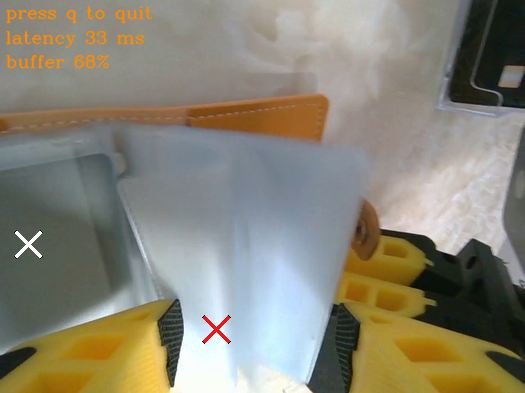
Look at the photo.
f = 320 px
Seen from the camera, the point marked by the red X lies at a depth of 114 millimeters.
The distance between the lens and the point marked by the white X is 81 millimeters.
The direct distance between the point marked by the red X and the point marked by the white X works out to 64 millimeters.
